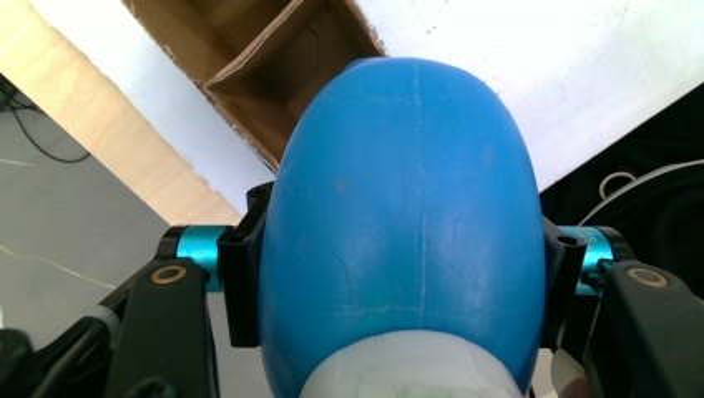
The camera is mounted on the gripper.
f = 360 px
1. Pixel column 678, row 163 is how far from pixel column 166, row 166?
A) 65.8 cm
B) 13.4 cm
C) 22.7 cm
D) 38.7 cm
A)
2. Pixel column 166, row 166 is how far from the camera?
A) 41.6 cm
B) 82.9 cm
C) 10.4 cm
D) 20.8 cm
A)
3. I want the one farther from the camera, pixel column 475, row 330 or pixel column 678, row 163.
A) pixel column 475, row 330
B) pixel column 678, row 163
B)
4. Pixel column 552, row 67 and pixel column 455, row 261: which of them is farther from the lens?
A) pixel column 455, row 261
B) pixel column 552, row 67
B)
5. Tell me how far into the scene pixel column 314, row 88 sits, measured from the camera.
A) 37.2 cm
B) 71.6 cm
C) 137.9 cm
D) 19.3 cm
A)
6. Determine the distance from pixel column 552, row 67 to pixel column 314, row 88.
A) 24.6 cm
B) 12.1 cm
A)
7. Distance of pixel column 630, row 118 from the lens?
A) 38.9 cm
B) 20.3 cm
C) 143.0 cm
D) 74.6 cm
A)
